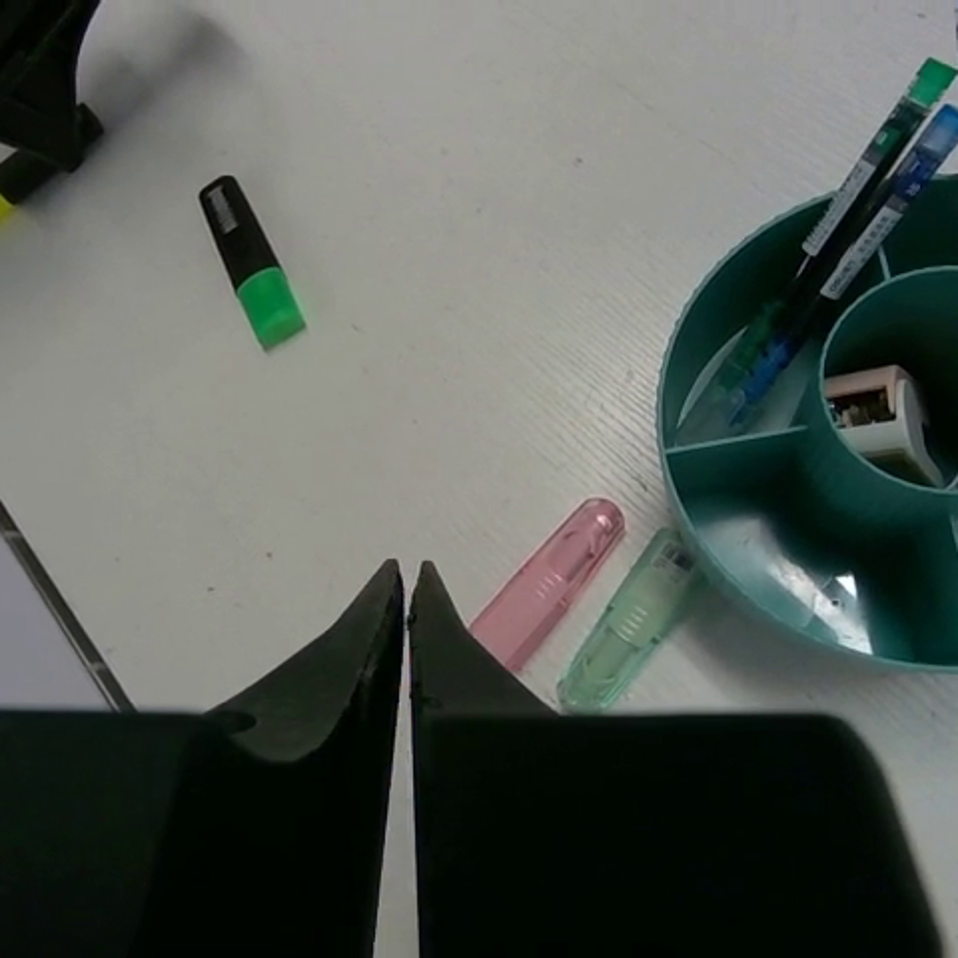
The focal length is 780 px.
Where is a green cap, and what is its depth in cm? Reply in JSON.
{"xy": [266, 298], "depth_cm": 39.4}
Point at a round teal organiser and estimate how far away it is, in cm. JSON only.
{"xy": [877, 567], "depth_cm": 27.6}
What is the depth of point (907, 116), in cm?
21.7
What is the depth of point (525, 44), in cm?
40.0
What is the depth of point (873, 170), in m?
0.225
